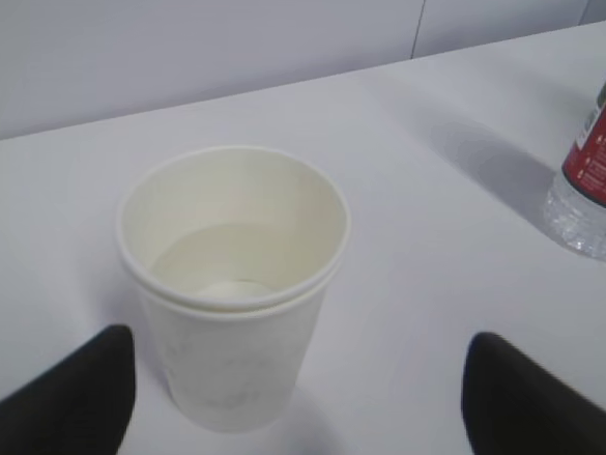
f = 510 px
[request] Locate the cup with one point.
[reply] 233,329
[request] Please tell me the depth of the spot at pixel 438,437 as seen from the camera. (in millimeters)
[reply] 194
